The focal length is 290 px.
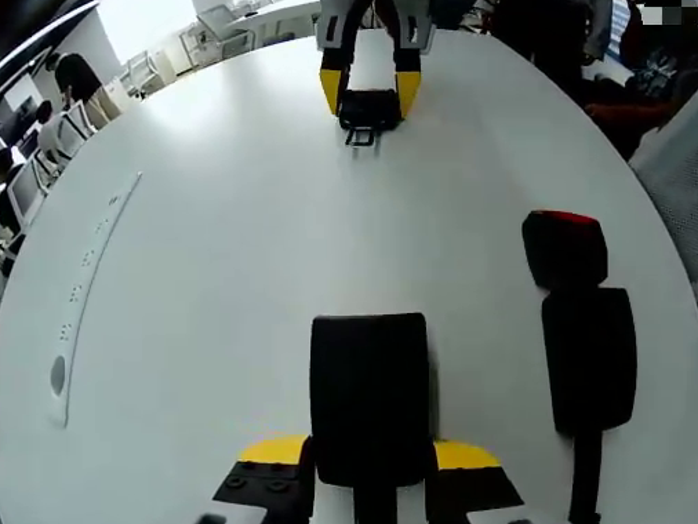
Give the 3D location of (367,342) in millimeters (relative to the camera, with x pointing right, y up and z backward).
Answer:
(7, -30, -104)

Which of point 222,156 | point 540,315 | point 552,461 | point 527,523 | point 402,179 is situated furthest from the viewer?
point 222,156

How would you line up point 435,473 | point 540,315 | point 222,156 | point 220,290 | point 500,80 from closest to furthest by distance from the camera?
point 435,473 < point 540,315 < point 220,290 < point 222,156 < point 500,80

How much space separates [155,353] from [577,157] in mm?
391

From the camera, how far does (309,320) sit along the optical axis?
158 millimetres

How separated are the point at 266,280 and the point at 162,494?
0.523 feet

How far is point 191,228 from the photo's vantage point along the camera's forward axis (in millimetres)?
213

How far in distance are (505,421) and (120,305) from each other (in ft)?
0.930

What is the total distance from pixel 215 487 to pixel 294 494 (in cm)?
10.0

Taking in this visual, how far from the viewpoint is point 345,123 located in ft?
0.786

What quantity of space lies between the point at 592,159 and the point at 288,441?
0.339 meters

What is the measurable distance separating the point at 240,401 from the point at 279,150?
206mm

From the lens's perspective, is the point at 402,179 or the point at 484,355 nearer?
the point at 484,355

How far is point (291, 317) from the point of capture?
0.526ft

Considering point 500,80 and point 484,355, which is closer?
point 484,355

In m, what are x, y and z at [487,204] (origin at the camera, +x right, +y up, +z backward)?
(0.095, 0.042, -0.185)

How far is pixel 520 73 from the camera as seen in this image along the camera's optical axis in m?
0.314

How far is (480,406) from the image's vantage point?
121 millimetres

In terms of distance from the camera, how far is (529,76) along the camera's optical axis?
310 mm

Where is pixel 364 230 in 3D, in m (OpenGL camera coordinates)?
(0.010, 0.020, -0.185)

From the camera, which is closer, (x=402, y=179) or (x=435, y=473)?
(x=435, y=473)

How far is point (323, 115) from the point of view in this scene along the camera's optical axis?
271 millimetres

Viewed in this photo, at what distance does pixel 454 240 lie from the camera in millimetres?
172
